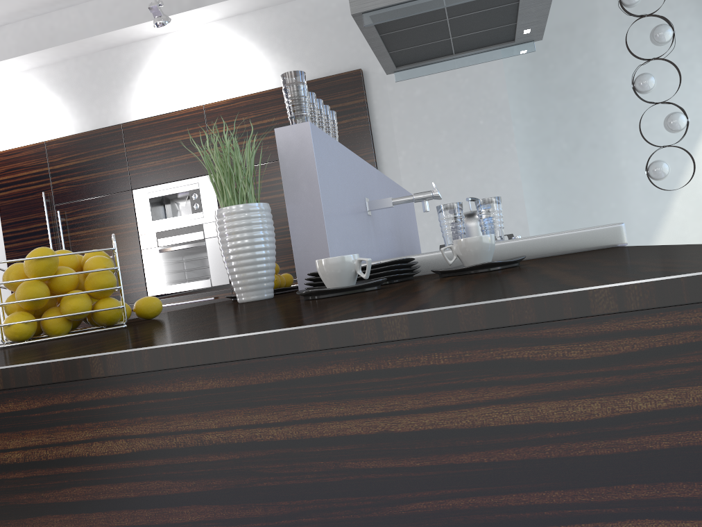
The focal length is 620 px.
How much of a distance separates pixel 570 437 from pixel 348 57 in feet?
16.2

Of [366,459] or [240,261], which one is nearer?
[366,459]

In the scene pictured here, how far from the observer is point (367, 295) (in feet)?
2.91

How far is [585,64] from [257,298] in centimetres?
490

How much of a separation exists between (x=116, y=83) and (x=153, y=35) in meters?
0.56

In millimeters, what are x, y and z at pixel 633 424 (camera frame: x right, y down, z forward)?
(206, 117, 449)

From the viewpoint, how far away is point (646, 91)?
186 inches

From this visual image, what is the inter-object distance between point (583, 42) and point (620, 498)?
18.9ft

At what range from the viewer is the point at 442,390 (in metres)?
0.48

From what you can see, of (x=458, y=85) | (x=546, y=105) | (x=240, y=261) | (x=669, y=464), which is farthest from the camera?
(x=546, y=105)

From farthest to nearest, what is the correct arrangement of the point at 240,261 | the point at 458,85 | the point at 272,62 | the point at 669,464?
the point at 272,62, the point at 458,85, the point at 240,261, the point at 669,464

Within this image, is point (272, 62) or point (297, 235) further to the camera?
point (272, 62)

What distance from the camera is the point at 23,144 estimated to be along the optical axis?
18.9 ft

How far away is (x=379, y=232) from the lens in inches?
94.6

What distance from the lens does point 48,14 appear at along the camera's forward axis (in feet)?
17.5

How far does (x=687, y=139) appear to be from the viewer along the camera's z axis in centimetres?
530

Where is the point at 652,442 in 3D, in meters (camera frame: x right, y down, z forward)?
(0.22, 0.13, 0.45)

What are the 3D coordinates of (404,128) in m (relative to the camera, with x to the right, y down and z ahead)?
(0.43, -1.09, 4.97)

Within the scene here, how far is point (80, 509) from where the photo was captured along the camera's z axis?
553 mm

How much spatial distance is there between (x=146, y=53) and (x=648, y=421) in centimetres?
576

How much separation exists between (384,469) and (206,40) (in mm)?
5432

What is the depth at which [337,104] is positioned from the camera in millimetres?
5025

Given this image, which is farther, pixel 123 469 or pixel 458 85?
pixel 458 85
